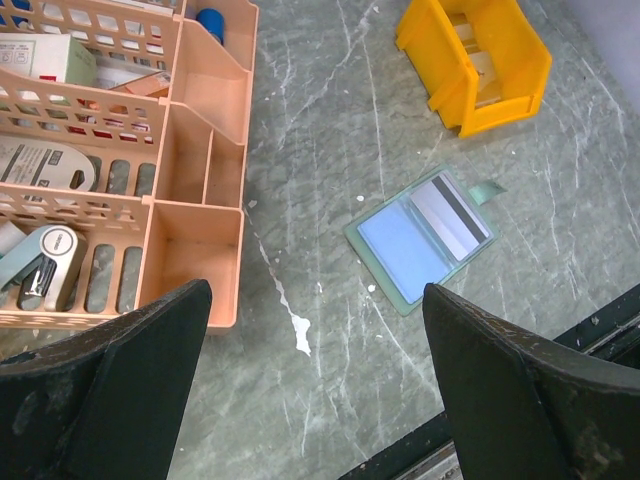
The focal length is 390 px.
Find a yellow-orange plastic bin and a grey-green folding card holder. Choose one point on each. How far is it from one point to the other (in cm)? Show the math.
Yellow-orange plastic bin: at (430, 39), depth ≈ 43.6 cm
Grey-green folding card holder: at (416, 239), depth ≈ 40.5 cm
Offset in the image plane ≈ 22.6 cm
Depth offset = 43.6 - 40.5 = 3.1 cm
Distance = sqrt(offset in the image plane^2 + depth offset^2) = sqrt(22.6^2 + 3.1^2) = 22.8 cm
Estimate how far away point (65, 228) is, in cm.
29.8
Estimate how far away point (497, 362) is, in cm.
9.4
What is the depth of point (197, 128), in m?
0.322
